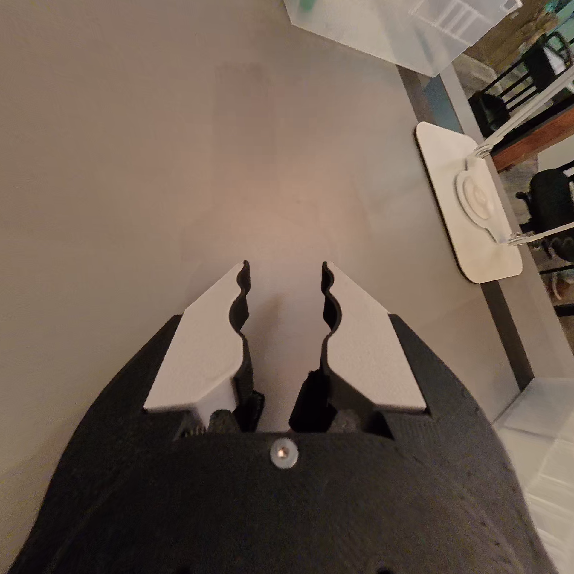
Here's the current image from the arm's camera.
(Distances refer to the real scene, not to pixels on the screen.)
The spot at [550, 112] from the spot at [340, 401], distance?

approx 201.8 cm

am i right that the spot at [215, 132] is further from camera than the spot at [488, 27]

No.

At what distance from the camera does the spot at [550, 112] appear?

124.6 cm from the camera.

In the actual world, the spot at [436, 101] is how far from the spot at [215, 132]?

Somewhere around 37.7 cm.

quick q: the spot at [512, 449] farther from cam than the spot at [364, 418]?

Yes.

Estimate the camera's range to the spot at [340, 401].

The camera is 7.2 cm from the spot at [340, 401].

